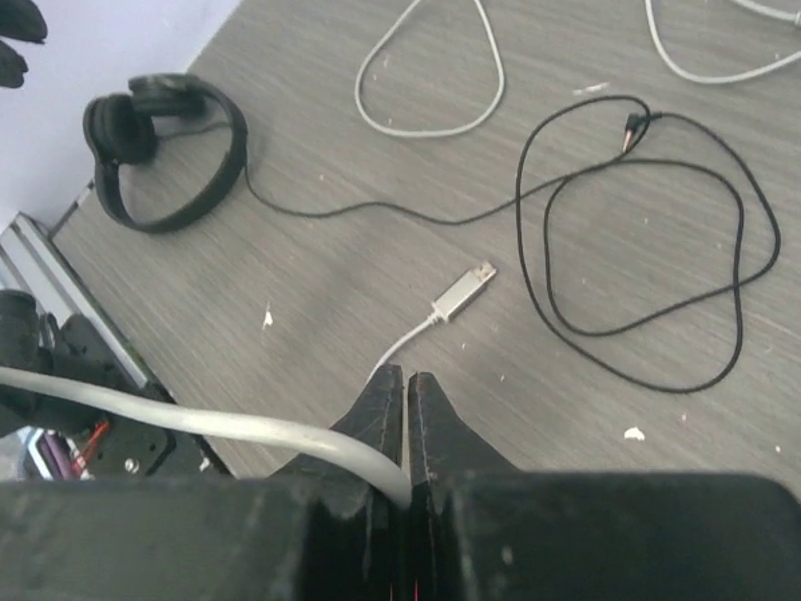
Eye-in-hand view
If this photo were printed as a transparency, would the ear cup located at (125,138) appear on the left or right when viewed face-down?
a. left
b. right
b.
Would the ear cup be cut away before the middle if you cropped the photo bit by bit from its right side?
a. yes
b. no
b.
